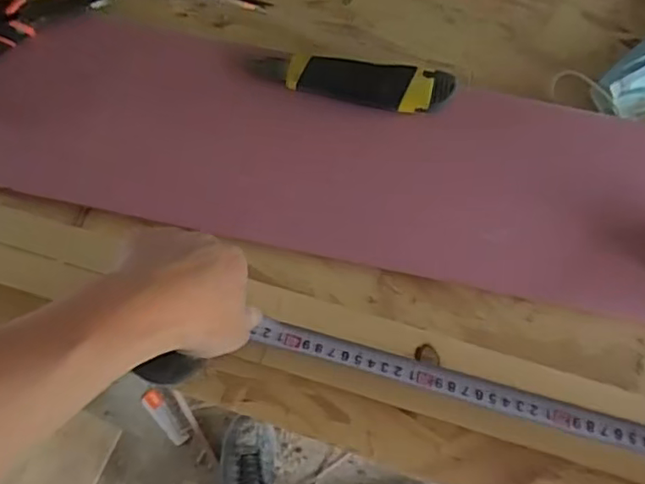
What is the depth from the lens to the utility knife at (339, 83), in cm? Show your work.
Opposite edges: (248, 70), (452, 92)
Actual size across the line of sight ≈ 17.4 cm
Apparent size = √((452 - 248)² + (92 - 70)²) = 205 px
Focal length ≈ 600 px
Depth = focal length × actual size / apparent size = 600 × 17.4 / 205 = 50.9 cm
